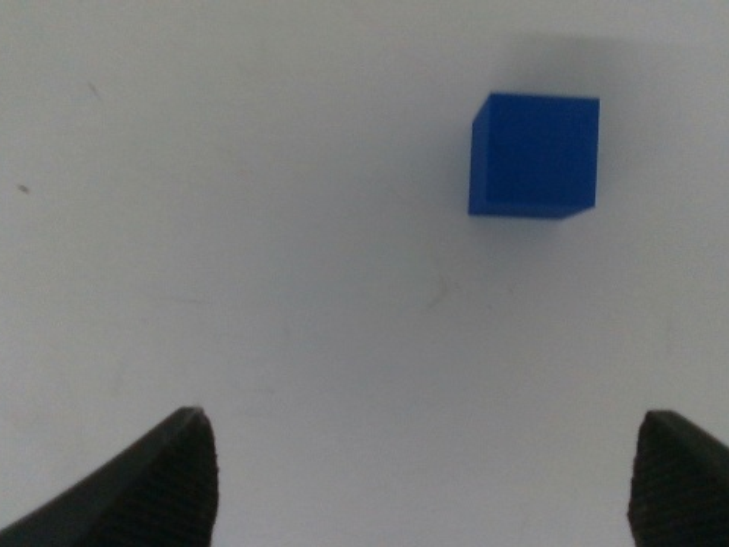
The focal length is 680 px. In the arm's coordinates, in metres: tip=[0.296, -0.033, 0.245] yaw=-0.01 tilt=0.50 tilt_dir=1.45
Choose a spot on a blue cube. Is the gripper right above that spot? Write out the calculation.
Blue cube: at (535, 155)
Going straight down, the gripper lands at: (374, 407)
Offset right in the image ≈ 0.068 m
Offset up in the image ≈ 0.111 m
Image right, in the arm's axes = (cos(yaw), sin(yaw)) = (cos(-0.01), sin(-0.01)) = (1.000, -0.010)
Image up, in the arm's axes = (-sin(yaw), cos(yaw)) = (0.010, 1.000)
Move = offset right · image right + offset up · image up = 0.068 · (1.000, -0.010) + 0.111 · (0.010, 1.000) = (0.069, 0.110) m
Goal = tip + move = (0.296, -0.033) + (0.069, 0.110) = (0.365, 0.077) m
Length of the move = √(0.069² + 0.110²) = 0.130 m
Lined up (within 0.02 m)? 0.130 ≥ 0.02, so no
